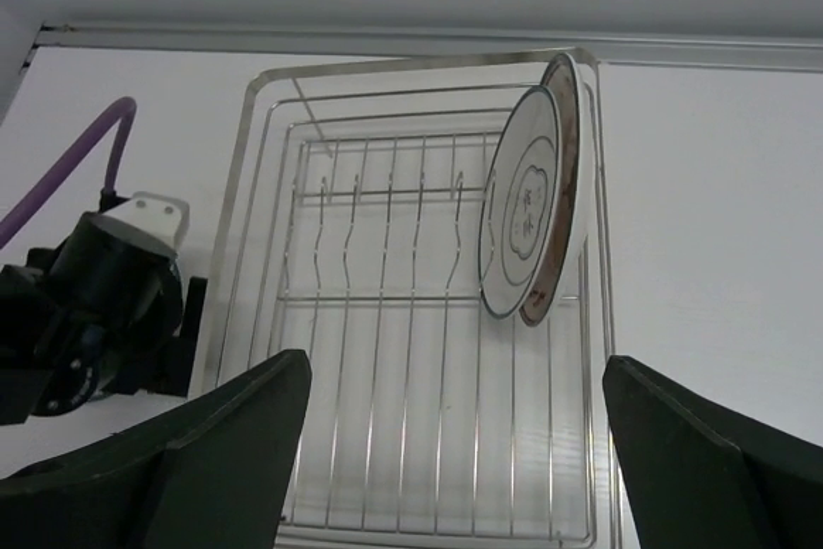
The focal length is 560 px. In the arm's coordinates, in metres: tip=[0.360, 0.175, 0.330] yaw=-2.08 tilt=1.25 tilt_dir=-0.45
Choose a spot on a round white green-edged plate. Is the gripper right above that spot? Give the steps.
Round white green-edged plate: at (523, 178)
Going straight down, the gripper lands at: (525, 466)
Offset right in the image ≈ 0.015 m
Offset up in the image ≈ 0.207 m
Image right, in the arm's axes = (cos(yaw), sin(yaw)) = (cos(-2.08), sin(-2.08)) = (-0.487, -0.873)
Image up, in the arm's axes = (-sin(yaw), cos(yaw)) = (0.873, -0.487)
Move = offset right × image right + offset up × image up = 0.015 × (-0.487, -0.873) + 0.207 × (0.873, -0.487) = (0.173, -0.114) m
Goal = tip + move = (0.360, 0.175) + (0.173, -0.114) = (0.533, 0.061) m
Distance to move = √(0.173² + (-0.114)²) = 0.207 m
Lined up (within 0.02 m)? 0.207 ≥ 0.02, so no
